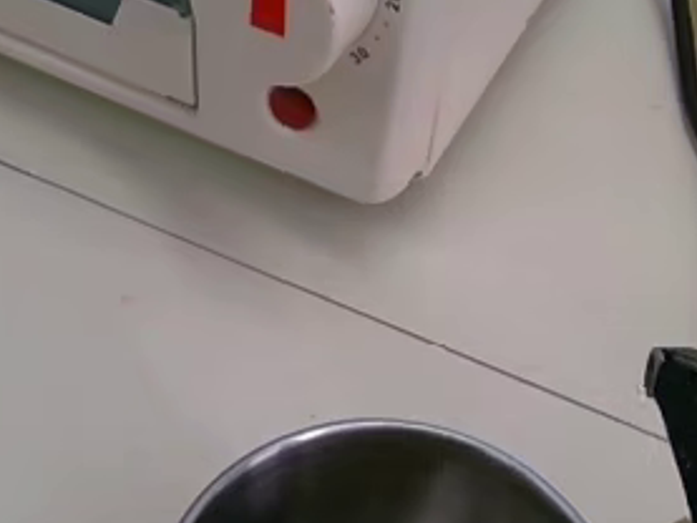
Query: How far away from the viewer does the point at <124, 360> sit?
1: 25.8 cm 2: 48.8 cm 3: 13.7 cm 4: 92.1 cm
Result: 1: 25.8 cm
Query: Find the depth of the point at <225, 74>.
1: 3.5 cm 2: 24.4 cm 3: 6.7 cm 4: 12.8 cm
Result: 2: 24.4 cm
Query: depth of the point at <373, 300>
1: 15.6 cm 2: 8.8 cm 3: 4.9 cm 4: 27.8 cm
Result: 4: 27.8 cm
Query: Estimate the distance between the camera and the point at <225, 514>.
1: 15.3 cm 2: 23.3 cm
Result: 1: 15.3 cm
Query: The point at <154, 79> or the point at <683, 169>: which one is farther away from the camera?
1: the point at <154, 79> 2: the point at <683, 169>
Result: 2: the point at <683, 169>
